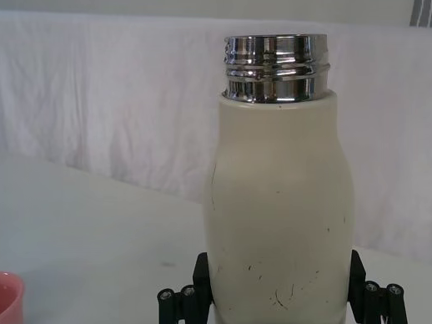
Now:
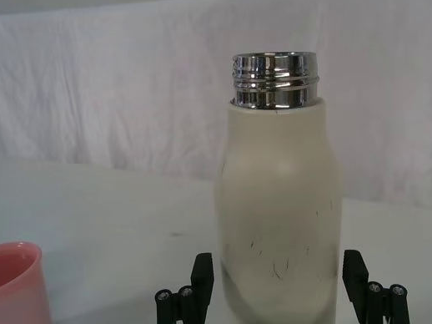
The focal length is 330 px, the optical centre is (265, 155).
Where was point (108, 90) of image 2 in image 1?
[116, 99]
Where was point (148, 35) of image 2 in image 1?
[163, 51]
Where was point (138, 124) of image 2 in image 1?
[141, 136]
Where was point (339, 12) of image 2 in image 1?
[357, 54]
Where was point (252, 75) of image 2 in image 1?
moved
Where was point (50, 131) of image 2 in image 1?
[53, 131]
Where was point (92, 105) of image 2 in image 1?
[99, 111]
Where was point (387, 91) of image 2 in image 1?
[396, 139]
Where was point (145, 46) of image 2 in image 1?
[158, 61]
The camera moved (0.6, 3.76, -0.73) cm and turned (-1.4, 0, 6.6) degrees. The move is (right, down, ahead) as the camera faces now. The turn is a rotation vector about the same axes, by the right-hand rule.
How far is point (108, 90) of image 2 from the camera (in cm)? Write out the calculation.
Same point in image 1: (116, 99)
Lens distortion: small
Corrected for the turn = (116, 99) rotated by (1.4, 0, -6.6) degrees = (109, 108)
Disparity in y = 108 - 90 = 18 px
Pixels from centre = 108 - 155 = -47 px
Depth = (focal length · move down - pixels from centre · move ahead) / disparity = (330 · 3.76 - (-47) · (-0.73)) / 18 = (1240.8 - 34.31) / 18 = 1206.49 / 18 = 67.0 cm
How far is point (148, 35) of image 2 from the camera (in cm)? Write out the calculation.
Same point in image 1: (163, 51)
Lens distortion: small
Corrected for the turn = (163, 51) rotated by (1.4, 0, -6.6) degrees = (150, 55)
Disparity in y = 55 - 35 = 20 px
Pixels from centre = 55 - 155 = -100 px
Depth = (focal length · move down - pixels from centre · move ahead) / disparity = (330 · 3.76 - (-100) · (-0.73)) / 20 = (1240.8 - 73) / 20 = 1167.8 / 20 = 58.4 cm
